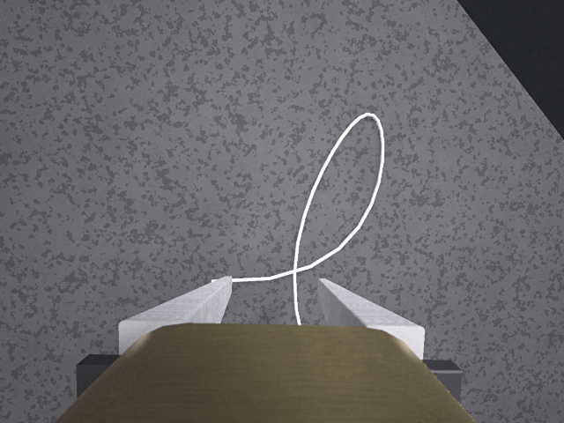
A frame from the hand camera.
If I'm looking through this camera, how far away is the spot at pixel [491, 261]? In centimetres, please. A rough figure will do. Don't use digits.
twenty-five centimetres

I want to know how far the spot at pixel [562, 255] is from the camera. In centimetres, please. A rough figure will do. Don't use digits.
twenty-five centimetres

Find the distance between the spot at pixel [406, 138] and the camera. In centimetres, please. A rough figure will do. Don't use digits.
twenty-three centimetres

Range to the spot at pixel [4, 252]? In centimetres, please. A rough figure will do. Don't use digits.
twenty-one centimetres

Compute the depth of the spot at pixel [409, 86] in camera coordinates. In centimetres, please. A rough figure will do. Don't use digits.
twenty-three centimetres

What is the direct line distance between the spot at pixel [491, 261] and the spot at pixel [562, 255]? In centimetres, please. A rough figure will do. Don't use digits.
nine centimetres

